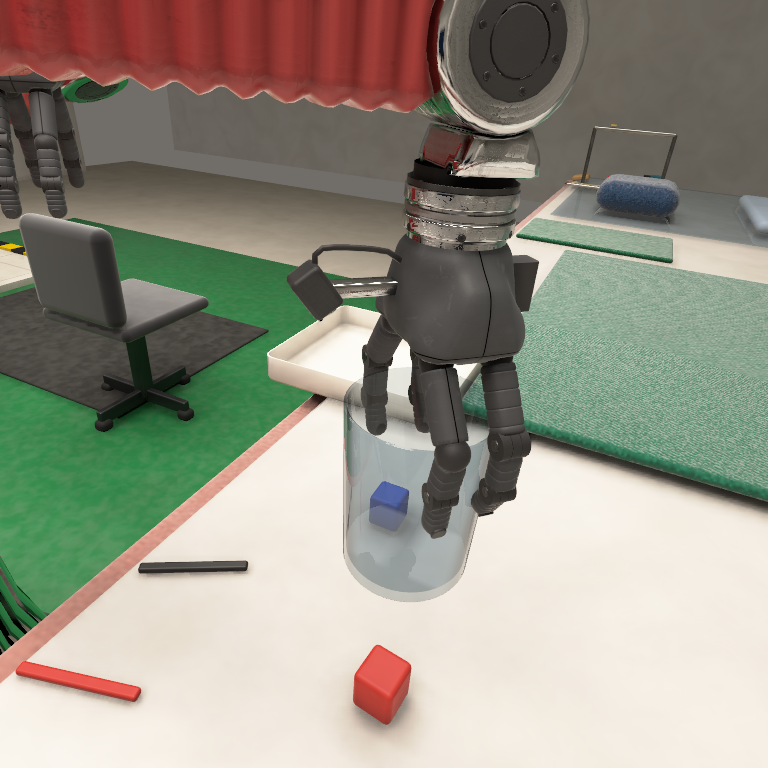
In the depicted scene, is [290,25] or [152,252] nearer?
[290,25]

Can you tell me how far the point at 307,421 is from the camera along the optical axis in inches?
34.98

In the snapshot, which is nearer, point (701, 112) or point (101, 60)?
point (101, 60)

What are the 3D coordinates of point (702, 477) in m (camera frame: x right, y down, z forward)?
(0.460, 0.135, 0.779)

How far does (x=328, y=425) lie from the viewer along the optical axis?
88.2cm

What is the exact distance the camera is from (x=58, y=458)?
200.0 centimetres

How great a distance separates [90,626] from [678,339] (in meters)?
1.20

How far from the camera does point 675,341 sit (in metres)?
1.19

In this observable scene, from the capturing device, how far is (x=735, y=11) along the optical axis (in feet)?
18.18

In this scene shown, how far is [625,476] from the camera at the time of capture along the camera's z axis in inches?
32.04

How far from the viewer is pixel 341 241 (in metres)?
4.86

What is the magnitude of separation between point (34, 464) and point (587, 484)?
196.4cm

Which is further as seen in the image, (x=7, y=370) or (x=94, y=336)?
(x=94, y=336)

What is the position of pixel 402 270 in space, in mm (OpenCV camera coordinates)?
(10, -60, 285)

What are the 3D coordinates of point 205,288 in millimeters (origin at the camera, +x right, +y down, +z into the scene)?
(-1194, -639, 3609)

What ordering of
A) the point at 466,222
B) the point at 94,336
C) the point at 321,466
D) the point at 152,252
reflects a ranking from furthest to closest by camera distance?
the point at 152,252 → the point at 94,336 → the point at 321,466 → the point at 466,222

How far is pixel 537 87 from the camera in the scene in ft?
0.75

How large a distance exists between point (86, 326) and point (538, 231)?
5.653 ft

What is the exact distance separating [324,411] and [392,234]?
14.851 feet

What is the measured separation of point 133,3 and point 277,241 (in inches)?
187.37

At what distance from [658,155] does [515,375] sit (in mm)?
7336

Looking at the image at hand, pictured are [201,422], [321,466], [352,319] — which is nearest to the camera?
[321,466]

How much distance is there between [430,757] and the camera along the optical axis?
0.46 metres
